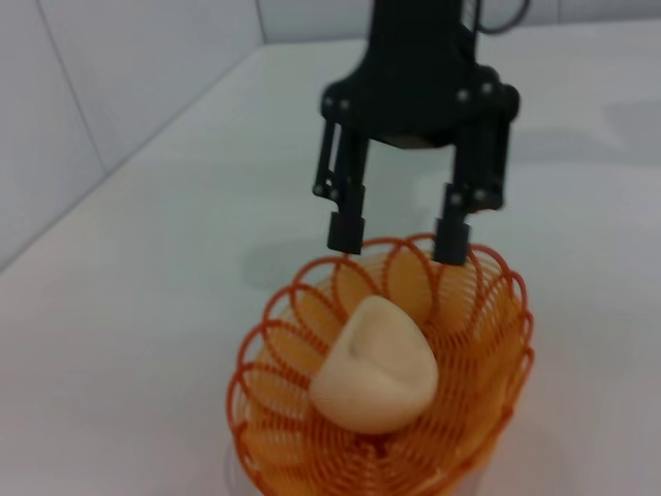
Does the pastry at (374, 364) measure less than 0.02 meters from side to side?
no
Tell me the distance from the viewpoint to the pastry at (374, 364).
0.278 meters
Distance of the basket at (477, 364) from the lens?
0.317 meters
